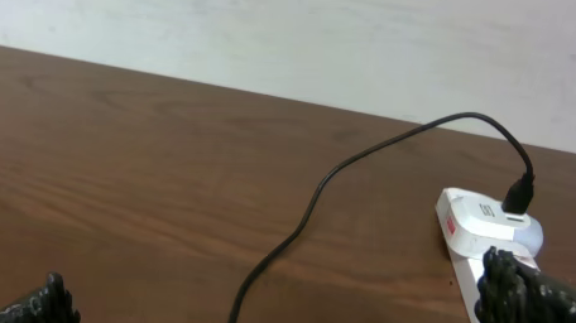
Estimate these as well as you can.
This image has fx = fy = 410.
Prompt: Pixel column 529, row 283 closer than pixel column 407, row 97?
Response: yep

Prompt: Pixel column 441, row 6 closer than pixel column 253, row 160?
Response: nope

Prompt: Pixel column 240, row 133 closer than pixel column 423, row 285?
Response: nope

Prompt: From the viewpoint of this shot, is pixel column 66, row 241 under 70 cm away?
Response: yep

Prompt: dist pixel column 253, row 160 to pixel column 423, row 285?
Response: 21.9 cm

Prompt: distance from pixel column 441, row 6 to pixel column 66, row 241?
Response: 51.2 cm

